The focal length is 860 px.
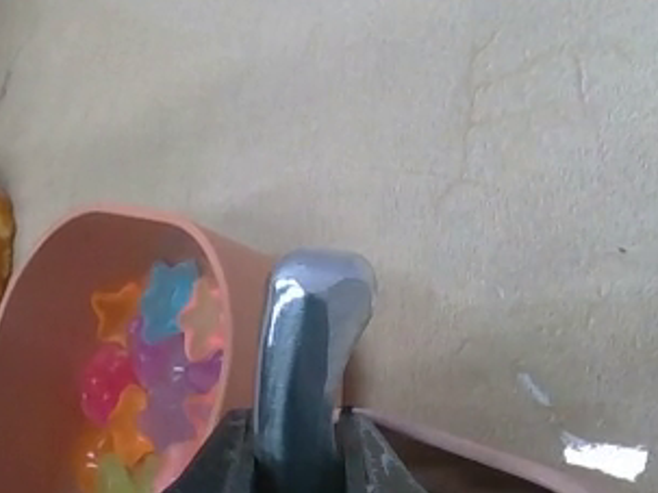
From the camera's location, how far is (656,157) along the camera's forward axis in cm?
17.4

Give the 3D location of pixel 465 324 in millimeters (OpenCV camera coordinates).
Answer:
(30, 18, 190)

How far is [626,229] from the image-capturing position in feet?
0.569

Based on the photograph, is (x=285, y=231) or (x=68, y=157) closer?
(x=285, y=231)

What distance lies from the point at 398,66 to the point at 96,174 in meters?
0.129

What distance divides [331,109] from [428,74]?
0.031 metres

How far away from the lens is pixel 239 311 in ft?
0.588

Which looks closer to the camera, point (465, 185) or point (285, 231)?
point (465, 185)

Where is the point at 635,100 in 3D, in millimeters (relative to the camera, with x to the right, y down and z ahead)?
(63, -30, 182)

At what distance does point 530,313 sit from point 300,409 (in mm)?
83

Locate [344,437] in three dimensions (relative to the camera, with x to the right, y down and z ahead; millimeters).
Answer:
(2, 29, 129)

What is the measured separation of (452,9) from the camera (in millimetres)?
221

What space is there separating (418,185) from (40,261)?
0.333 feet

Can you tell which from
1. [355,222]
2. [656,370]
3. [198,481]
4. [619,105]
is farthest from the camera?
[355,222]

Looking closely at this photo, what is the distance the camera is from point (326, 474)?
0.115 m

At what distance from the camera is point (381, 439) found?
0.421 ft

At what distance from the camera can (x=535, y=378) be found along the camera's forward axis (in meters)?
0.176

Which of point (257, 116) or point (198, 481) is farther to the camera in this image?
point (257, 116)

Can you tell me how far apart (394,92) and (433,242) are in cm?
4.5

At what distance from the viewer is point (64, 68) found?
1.127ft

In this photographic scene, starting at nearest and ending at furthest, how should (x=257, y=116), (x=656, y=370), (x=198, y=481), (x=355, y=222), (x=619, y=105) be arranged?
(x=198, y=481), (x=656, y=370), (x=619, y=105), (x=355, y=222), (x=257, y=116)

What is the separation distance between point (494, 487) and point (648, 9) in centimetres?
10.5

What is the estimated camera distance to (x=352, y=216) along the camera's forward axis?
0.221m
